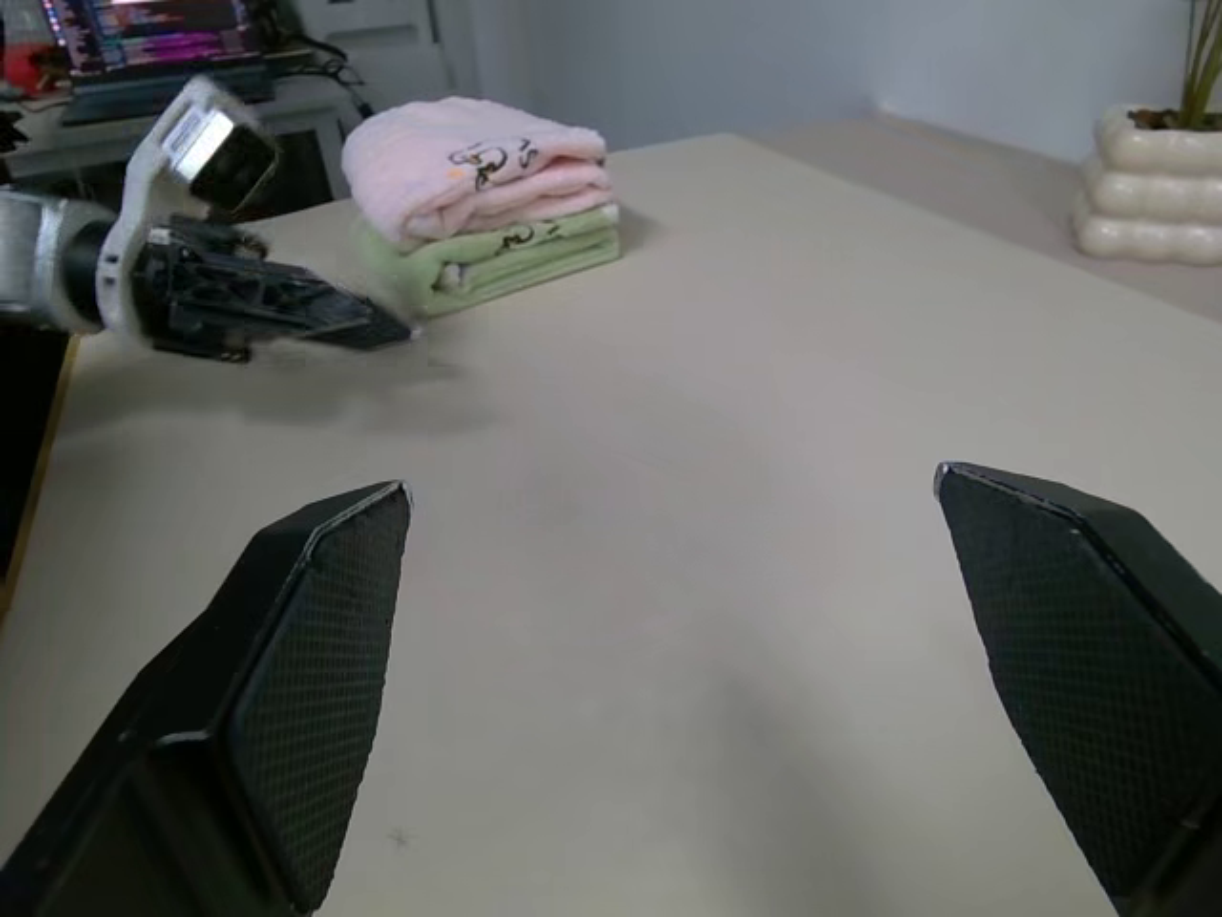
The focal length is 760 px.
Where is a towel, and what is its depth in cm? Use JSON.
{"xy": [440, 170], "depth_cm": 46.0}
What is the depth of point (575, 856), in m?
0.199
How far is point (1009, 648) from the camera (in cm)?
8.4
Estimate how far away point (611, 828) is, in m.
0.204
